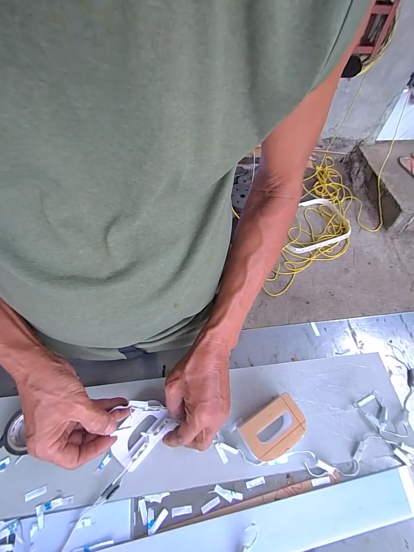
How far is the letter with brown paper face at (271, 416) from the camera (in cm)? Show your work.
Endpoints: (248, 448), (300, 409)
True size ~ 8.9 cm
Apparent size = sqrt((300 - 248)**2 + (448 - 409)**2) = 65 px
Focal length ~ 260 px
Depth = focal length * true size / apparent size = 260 * 8.9 / 65 = 35.6 cm
